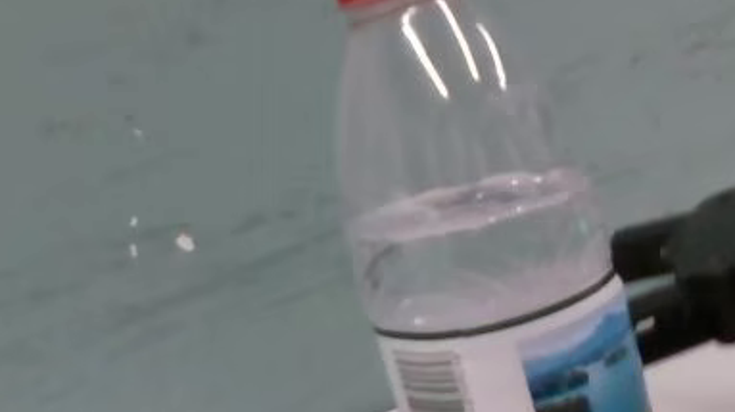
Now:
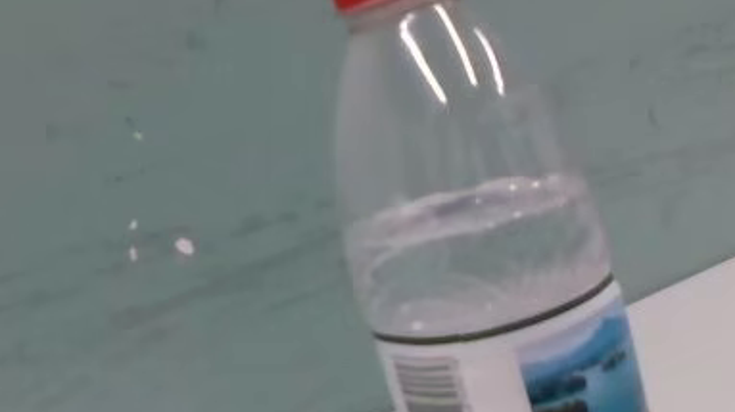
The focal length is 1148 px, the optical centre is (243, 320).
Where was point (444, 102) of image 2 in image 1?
[446, 97]
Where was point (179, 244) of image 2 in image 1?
[180, 240]
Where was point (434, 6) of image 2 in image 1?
[436, 0]
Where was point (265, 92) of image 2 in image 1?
[266, 88]
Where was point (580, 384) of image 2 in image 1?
[582, 379]
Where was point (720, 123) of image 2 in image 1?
[721, 120]
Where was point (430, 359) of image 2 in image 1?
[432, 354]
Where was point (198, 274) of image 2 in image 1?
[200, 271]
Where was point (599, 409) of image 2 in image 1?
[601, 404]
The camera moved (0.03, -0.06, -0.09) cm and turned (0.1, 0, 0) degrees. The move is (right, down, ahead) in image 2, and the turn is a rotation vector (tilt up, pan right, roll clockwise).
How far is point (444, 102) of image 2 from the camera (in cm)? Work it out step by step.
Same point in image 1: (446, 97)
Lens distortion: small
Without the rotation = (446, 97) rotated by (-0.1, 0, 0) degrees = (446, 99)
Shift in y = 99 - 102 = -3 px, too small to triangulate
Depth by eye ≈ 28.1 cm
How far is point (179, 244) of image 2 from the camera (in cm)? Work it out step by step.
Same point in image 1: (180, 240)
Lens distortion: small
Without the rotation = (180, 240) rotated by (-0.1, 0, 0) degrees = (180, 242)
Shift in y = 242 - 244 = -2 px, too small to triangulate
Depth by eye ≈ 56.8 cm
